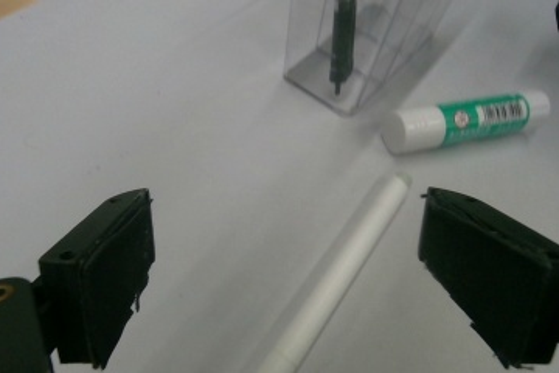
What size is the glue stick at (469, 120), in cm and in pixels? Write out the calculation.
Physical size ~ 10.0 cm
Edges: (382, 135), (549, 107)
Size in pixels = sqrt((549 - 382)**2 + (135 - 107)**2) = 169 px
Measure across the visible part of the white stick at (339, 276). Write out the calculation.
Physical size ~ 1.4 cm
Edges: (327, 269), (351, 284)
Size in pixels = sqrt((351 - 327)**2 + (284 - 269)**2) = 28 px
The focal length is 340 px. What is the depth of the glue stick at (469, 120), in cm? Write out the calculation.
Depth = focal length * physical size / size in pixels = 340 * 10.0 / 169 = 20.1 cm
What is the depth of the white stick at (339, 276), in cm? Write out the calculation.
Depth = focal length * physical size / size in pixels = 340 * 1.4 / 28 = 17.0 cm
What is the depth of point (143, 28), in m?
0.266
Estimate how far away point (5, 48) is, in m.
0.250
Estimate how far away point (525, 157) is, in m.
0.210
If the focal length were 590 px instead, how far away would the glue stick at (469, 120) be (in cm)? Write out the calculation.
Depth = focal length * physical size / size in pixels = 590 * 10.0 / 169 = 34.9 cm
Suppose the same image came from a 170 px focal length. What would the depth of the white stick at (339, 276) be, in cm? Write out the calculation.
Depth = focal length * physical size / size in pixels = 170 * 1.4 / 28 = 8.5 cm
